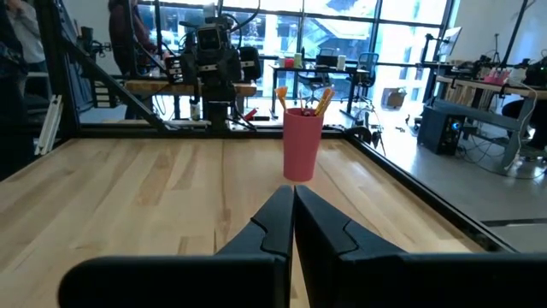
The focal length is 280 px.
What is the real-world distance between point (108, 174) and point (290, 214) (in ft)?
1.785

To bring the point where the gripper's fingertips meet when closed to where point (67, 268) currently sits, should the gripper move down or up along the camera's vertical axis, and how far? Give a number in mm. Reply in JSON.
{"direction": "down", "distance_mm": 110}

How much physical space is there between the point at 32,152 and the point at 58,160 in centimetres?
11.7

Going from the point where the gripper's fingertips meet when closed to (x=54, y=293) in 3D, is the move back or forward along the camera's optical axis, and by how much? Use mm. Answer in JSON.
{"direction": "forward", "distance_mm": 163}

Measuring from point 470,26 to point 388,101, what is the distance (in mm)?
1577

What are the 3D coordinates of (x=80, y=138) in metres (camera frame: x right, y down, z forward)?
(-0.482, -0.034, 0.697)

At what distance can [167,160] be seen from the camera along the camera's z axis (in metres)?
0.600

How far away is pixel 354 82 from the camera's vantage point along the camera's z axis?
190.80 inches

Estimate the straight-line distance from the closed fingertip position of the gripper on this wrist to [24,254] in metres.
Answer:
0.377

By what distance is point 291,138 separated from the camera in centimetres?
50.9

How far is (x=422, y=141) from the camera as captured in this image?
3638 millimetres

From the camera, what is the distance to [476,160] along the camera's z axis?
3.189 meters

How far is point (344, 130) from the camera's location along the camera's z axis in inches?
32.02

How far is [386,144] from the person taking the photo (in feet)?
12.151

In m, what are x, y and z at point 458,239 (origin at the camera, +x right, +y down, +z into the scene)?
(0.263, 0.124, 0.388)

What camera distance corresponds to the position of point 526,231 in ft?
6.369

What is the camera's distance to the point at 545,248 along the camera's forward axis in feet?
5.822

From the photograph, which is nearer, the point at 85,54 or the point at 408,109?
the point at 85,54

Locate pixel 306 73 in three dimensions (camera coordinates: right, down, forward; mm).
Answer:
(577, -1302, 4631)

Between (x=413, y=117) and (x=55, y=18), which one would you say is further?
(x=413, y=117)

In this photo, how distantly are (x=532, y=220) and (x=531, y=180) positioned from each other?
985 millimetres

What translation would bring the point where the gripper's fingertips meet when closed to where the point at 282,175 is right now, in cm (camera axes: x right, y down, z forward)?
(1.1, 3.0, 44.7)

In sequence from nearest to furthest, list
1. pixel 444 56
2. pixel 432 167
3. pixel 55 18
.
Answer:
pixel 55 18, pixel 432 167, pixel 444 56

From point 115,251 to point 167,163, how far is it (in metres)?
0.267

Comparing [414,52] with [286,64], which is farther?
[414,52]

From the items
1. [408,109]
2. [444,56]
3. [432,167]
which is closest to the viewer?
[432,167]

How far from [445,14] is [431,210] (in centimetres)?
537.5
